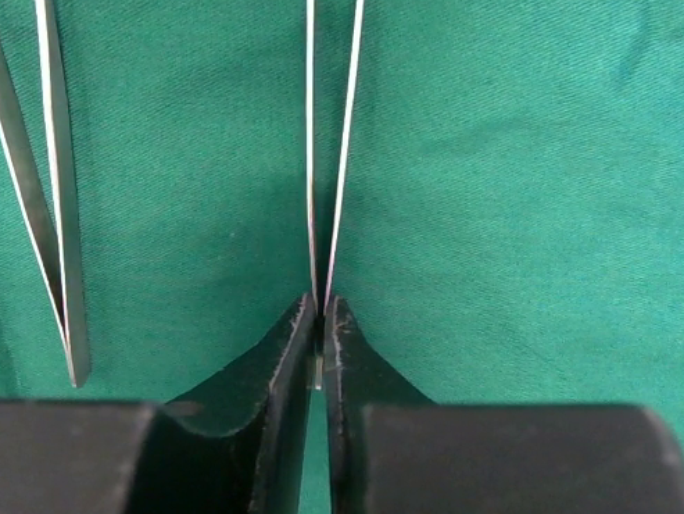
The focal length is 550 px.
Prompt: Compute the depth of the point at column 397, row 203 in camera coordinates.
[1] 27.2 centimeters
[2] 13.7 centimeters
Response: [2] 13.7 centimeters

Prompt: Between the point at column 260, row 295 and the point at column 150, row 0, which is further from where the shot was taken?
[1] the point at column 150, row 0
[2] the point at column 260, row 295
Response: [2] the point at column 260, row 295

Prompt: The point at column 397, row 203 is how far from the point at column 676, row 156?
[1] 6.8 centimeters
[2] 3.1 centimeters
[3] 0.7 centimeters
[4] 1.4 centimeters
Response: [1] 6.8 centimeters

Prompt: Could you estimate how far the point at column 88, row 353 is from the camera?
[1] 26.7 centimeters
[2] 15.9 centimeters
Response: [2] 15.9 centimeters

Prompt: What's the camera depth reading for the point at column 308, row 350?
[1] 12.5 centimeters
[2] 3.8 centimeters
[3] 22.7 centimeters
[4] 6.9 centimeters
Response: [1] 12.5 centimeters

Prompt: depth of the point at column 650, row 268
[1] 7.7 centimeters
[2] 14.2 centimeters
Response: [2] 14.2 centimeters

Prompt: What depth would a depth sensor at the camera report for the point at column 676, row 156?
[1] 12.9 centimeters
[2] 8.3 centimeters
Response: [1] 12.9 centimeters

